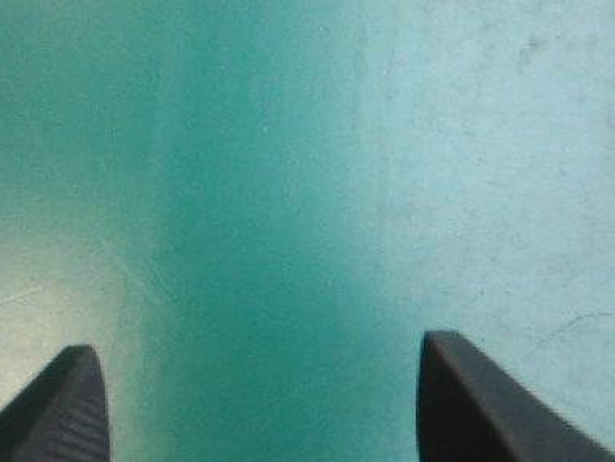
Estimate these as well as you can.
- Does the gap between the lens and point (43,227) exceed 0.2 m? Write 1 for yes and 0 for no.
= 1
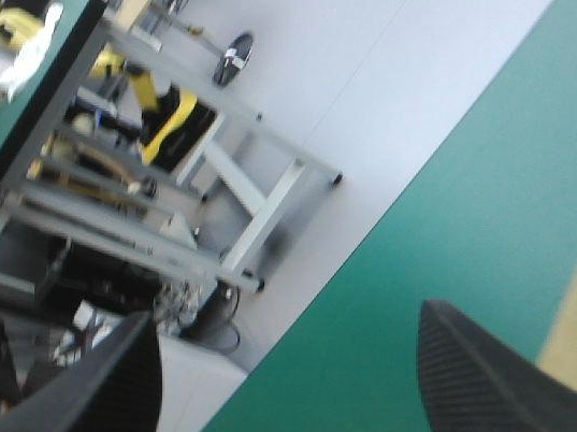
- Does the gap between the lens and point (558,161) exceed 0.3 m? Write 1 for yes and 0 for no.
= 1
